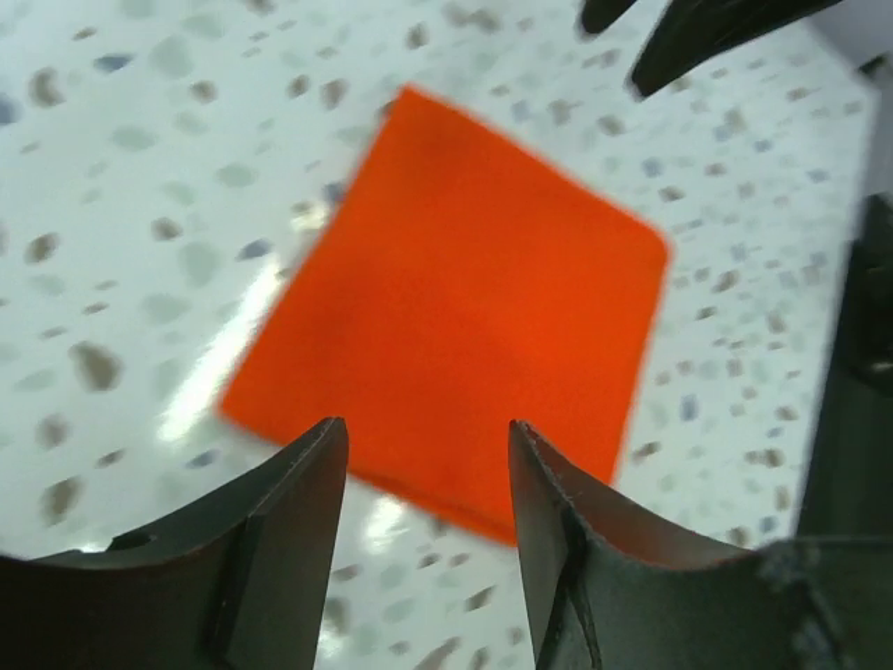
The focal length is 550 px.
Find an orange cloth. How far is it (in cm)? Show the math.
Position in the image: (472, 293)
Opposite edges: (316, 248), (623, 428)
Size in the image = √((623 - 316)² + (428 - 248)²) = 356 px
Real size ≈ 21.9 cm
Depth = focal length × real size / size in the image = 550 × 21.9 / 356 = 33.8 cm
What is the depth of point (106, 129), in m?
0.268
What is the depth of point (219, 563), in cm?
6.6
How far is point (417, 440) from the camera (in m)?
0.292
